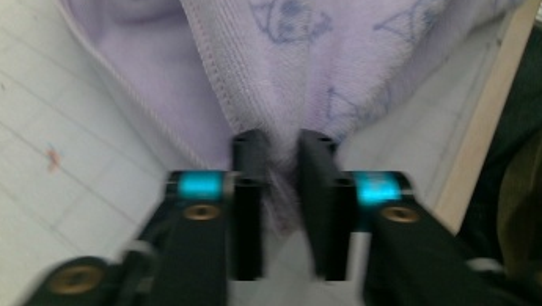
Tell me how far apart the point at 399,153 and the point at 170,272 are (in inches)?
4.88

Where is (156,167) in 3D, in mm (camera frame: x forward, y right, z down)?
(140, -48, 6)

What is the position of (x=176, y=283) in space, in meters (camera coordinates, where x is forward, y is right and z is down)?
(0.050, -0.014, 0.019)

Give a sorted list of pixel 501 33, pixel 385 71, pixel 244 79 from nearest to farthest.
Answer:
1. pixel 244 79
2. pixel 385 71
3. pixel 501 33

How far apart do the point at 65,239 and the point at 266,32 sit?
0.110 metres

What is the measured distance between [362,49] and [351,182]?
74mm

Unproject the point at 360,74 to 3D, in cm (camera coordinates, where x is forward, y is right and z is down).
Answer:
(13.2, 3.4, -3.0)

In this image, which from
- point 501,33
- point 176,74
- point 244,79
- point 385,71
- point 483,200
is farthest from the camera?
point 483,200

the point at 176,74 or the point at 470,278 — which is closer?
the point at 470,278

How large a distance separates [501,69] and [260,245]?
0.533 ft

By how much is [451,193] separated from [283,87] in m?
0.086

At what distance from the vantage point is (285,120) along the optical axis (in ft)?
0.357

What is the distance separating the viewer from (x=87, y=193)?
0.452 feet

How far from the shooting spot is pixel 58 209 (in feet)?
0.440

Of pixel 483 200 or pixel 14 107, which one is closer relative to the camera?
pixel 14 107

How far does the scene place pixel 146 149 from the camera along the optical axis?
145 millimetres

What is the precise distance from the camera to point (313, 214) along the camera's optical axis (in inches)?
3.52

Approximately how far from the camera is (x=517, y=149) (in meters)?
0.269

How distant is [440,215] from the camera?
0.462 feet

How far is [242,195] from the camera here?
7.7cm

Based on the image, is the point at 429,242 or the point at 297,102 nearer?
the point at 429,242

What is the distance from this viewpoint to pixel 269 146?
0.107m

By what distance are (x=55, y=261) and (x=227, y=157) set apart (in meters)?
0.077
